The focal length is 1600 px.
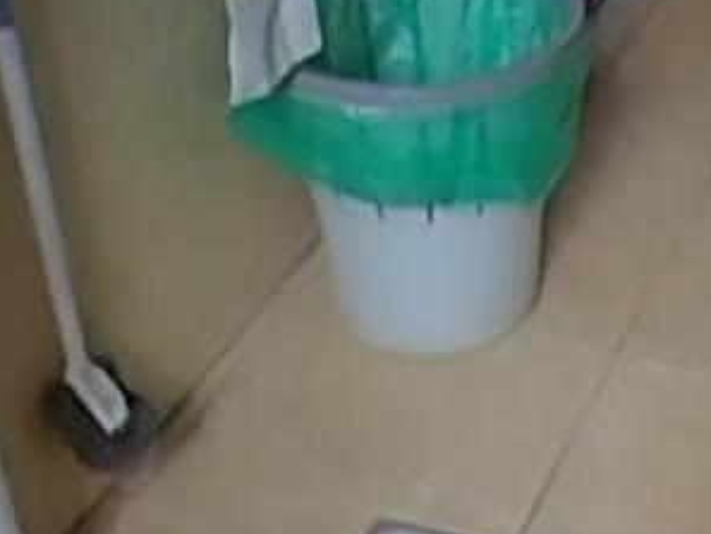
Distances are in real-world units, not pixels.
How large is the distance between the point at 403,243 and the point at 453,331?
0.12 meters

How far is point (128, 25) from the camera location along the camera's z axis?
1107 mm

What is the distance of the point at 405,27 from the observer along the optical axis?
136.5cm

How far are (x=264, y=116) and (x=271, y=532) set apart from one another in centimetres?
30.2

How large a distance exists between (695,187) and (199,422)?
58.3cm

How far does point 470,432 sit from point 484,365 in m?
0.08

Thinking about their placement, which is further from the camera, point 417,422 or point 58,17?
point 417,422

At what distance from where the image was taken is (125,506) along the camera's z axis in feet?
3.79

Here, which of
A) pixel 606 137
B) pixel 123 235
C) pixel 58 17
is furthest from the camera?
pixel 606 137

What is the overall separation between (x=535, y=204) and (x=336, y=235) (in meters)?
0.16

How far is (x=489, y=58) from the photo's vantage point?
1369 mm

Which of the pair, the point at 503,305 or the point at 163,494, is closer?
the point at 163,494

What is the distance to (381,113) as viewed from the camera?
114.7 centimetres

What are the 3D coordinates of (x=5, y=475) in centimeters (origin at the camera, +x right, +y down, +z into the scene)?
(-22.3, 13.3, 104.0)

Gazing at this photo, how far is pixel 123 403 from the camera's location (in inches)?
46.15

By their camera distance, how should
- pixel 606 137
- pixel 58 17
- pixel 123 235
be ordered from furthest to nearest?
pixel 606 137 > pixel 123 235 > pixel 58 17

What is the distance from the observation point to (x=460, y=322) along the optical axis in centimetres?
133.3

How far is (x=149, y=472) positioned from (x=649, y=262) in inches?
21.34

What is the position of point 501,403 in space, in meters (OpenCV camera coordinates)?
(0.118, 0.111, 1.296)

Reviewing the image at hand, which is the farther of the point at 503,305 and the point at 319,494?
the point at 503,305

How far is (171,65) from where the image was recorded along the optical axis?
113.8 centimetres

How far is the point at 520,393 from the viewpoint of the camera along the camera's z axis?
1315 mm

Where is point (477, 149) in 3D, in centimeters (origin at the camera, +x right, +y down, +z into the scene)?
(8.9, -8.5, 117.0)
